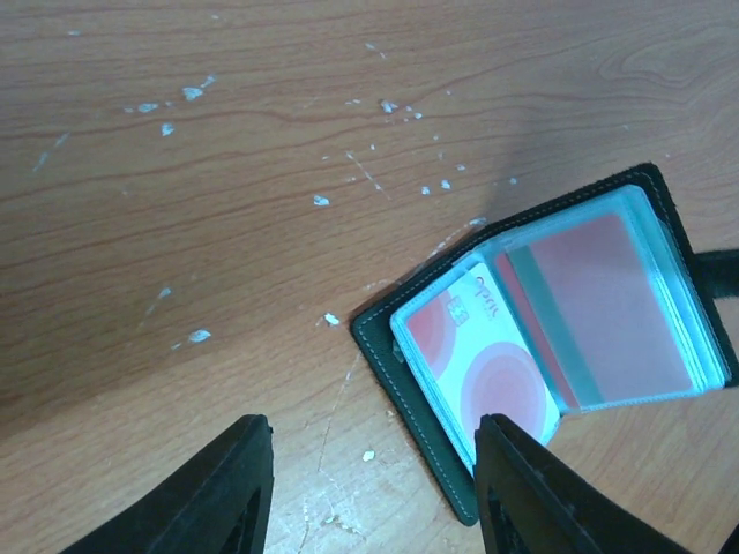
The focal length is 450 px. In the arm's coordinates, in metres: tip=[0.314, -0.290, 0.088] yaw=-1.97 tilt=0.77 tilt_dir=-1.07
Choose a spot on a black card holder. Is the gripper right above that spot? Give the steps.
Black card holder: at (711, 270)
Spot straight below the gripper: (263, 403)
Error right in the picture ≈ 0.148 m
Error up in the picture ≈ 0.047 m
Picture right, in the arm's axes = (cos(yaw), sin(yaw)) = (cos(-1.97), sin(-1.97)) = (-0.389, -0.921)
Picture up, in the arm's axes = (-sin(yaw), cos(yaw)) = (0.921, -0.389)
Move = error right × picture right + error up × picture up = 0.148 × (-0.389, -0.921) + 0.047 × (0.921, -0.389) = (-0.014, -0.155) m
New position = tip + move = (0.314, -0.290) + (-0.014, -0.155) = (0.300, -0.445) m
Distance to move = √((-0.014)² + (-0.155)²) = 0.156 m
Lined up (within 0.02 m)? 0.156 ≥ 0.02, so no
